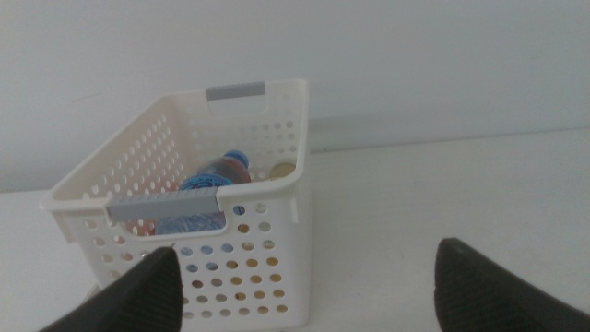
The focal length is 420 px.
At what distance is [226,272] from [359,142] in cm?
39.3

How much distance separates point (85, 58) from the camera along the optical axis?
0.59 metres

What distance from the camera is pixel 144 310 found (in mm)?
92

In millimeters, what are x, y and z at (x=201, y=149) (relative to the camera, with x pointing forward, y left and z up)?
(536, 126, 23)

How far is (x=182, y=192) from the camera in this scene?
26.9 cm

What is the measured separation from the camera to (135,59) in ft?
1.95

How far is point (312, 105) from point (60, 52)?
0.36m

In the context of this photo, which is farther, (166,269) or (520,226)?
(520,226)

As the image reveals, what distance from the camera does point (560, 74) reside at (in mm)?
578

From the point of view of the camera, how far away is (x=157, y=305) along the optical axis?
98mm

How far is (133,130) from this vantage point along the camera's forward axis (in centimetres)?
41.9

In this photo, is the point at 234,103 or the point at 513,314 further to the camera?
the point at 234,103

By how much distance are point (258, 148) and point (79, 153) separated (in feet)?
1.09

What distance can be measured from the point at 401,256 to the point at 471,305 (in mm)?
317

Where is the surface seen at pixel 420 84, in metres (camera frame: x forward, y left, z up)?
(0.597, -0.173, 0.120)

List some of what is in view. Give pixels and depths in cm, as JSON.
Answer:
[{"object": "white perforated plastic dustbin", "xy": [263, 243], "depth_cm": 28.5}]

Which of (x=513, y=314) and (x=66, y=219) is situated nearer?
(x=513, y=314)

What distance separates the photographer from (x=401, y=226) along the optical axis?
45.1 centimetres
